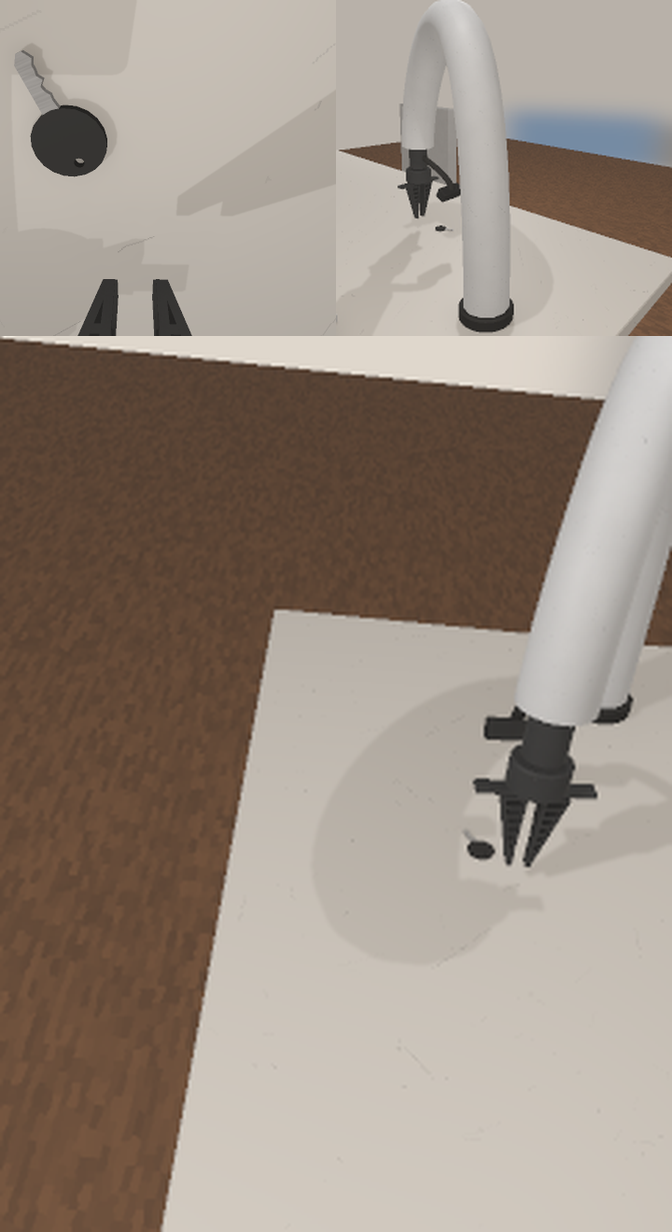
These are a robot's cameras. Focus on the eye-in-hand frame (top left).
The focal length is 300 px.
alignment offset from the gripper's centerline to the key located at (62, 128) ... Left: 26 mm, up: 56 mm.
jaw tips to the key located at (62, 128) forward along the approach axis ... 23 mm.
